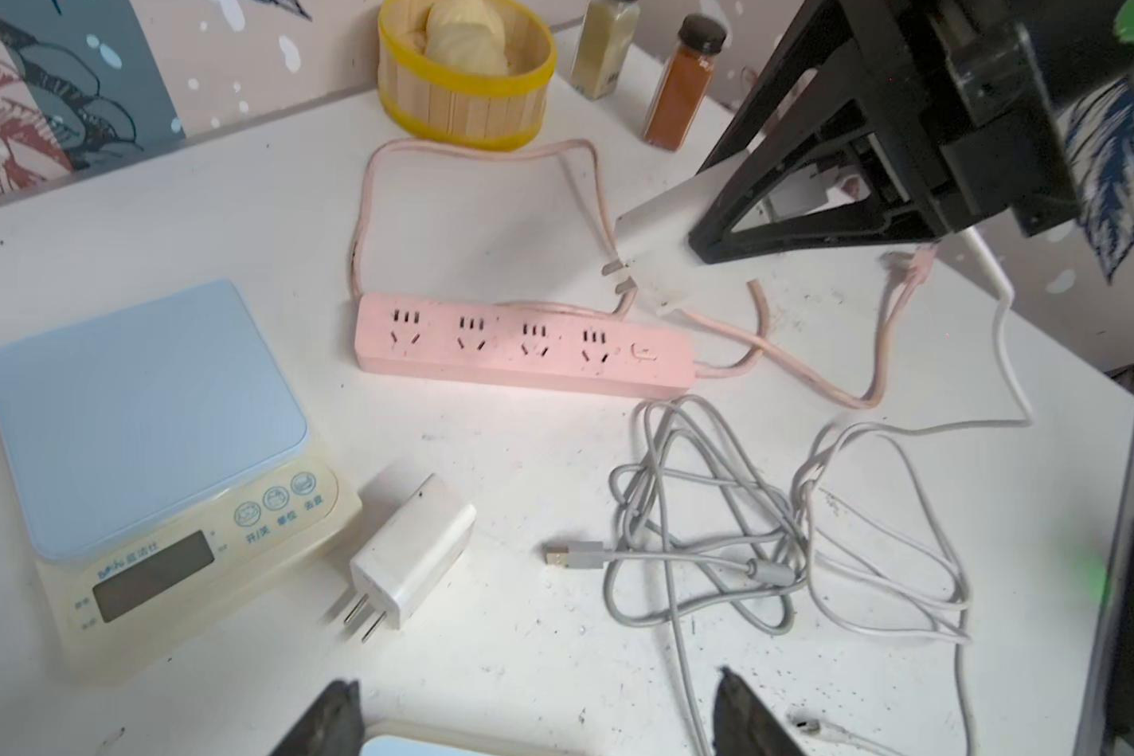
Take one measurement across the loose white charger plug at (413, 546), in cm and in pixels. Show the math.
True size ≈ 9.1 cm
Opposite edges: (348, 630), (457, 490)
Size in the image = √((457 − 348)² + (630 − 490)²) = 177 px
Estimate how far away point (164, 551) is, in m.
0.26
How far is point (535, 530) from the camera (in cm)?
32.3
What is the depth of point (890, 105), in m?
0.15
